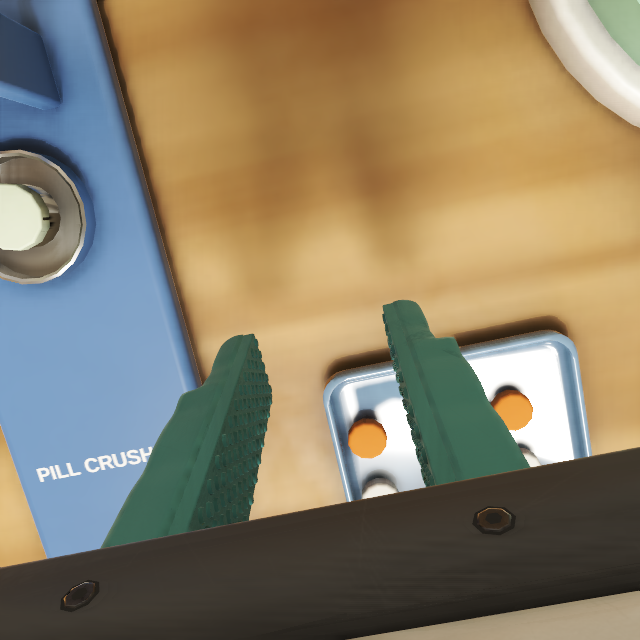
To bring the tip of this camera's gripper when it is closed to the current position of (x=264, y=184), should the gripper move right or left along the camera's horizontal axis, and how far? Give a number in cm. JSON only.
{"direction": "left", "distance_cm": 2.3}

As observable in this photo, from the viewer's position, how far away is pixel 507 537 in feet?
0.204

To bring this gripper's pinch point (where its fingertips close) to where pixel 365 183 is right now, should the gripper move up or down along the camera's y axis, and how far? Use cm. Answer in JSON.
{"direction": "up", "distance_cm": 6.3}

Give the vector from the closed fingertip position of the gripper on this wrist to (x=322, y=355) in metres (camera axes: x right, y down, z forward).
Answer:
(-0.001, 0.004, 0.047)

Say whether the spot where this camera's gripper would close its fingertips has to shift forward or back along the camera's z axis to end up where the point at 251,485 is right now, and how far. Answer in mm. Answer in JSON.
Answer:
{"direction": "back", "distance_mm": 47}

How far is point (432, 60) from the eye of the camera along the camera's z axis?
208 mm

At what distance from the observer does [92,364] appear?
224 millimetres

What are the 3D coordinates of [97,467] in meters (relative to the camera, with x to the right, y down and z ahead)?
(-0.091, 0.060, 0.232)

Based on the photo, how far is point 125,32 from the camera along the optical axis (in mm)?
212

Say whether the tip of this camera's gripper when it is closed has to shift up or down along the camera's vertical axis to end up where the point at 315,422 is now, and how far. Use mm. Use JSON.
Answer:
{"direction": "down", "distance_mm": 33}

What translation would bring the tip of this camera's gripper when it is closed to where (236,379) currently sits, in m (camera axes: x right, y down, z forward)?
(-0.024, 0.005, -0.035)

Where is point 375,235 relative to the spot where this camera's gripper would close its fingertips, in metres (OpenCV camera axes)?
(0.020, -0.043, 0.037)

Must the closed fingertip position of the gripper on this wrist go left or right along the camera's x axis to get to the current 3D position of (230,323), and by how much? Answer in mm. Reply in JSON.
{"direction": "left", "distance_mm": 38}

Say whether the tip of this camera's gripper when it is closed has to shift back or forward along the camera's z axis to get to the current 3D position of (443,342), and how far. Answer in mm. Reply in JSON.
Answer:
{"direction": "back", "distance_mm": 45}

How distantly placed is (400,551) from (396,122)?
0.181m

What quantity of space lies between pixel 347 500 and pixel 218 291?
0.101 meters

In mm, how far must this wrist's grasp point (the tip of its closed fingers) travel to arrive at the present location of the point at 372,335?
49

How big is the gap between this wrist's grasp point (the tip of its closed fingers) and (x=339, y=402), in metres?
0.054

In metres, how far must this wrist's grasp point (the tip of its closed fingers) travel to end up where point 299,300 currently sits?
0.048

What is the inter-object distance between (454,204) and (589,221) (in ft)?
0.169
